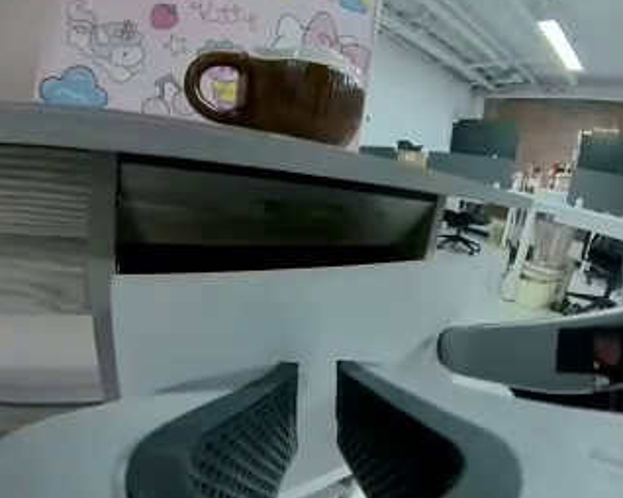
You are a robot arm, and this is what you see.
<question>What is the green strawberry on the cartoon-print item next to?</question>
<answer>The strawberry is pink or red, not green, and it is near the word "Kitty".</answer>
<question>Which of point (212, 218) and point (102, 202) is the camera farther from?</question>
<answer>point (212, 218)</answer>
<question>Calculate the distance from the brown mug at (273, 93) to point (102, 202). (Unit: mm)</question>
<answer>126</answer>
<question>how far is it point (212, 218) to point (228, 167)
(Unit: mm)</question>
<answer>29</answer>
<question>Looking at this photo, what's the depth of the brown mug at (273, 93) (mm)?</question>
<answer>177</answer>
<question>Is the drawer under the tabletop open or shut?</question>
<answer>Partly open</answer>
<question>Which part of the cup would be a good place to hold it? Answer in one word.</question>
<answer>Handle</answer>
